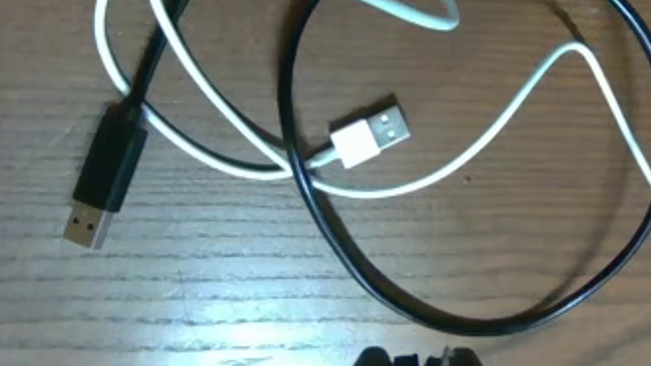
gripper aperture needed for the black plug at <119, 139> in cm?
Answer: Approx. 1.4 centimeters
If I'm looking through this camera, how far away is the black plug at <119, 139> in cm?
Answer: Approx. 19.6 centimeters
